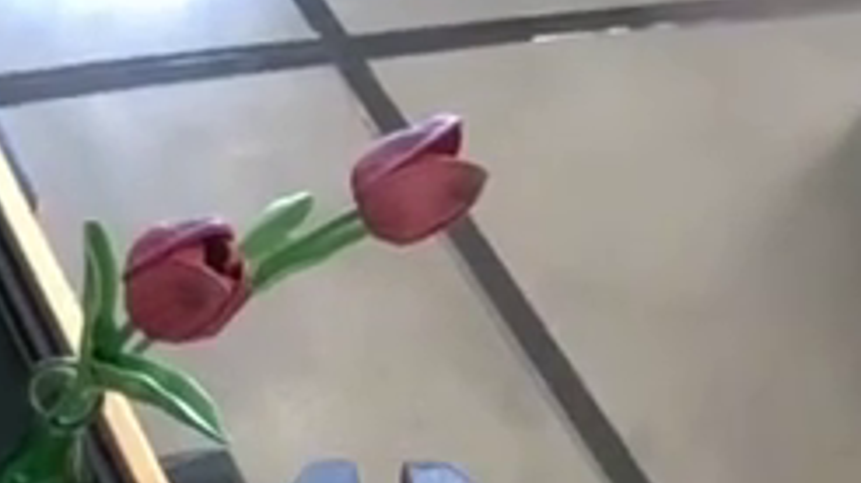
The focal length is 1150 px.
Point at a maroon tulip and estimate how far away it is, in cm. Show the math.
Location: (414, 180)
Edges: (358, 211), (465, 158)
Apparent size = √((465 − 358)² + (211 − 158)²) = 119 px
Real size ≈ 4.0 cm
Depth = focal length × real size / apparent size = 1150 × 4.0 / 119 = 38.7 cm
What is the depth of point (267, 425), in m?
1.690
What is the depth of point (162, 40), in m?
2.092
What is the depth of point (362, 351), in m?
1.825
